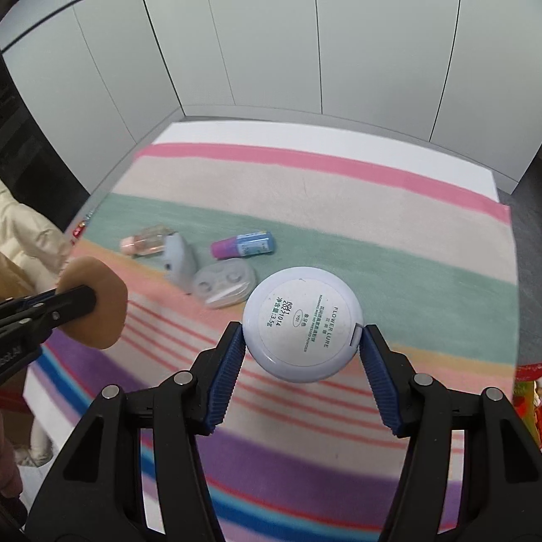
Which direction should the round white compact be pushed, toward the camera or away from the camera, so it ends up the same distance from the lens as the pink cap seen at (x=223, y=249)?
Away from the camera.
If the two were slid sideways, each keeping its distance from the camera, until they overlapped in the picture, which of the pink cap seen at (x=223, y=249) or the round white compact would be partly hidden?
The pink cap.
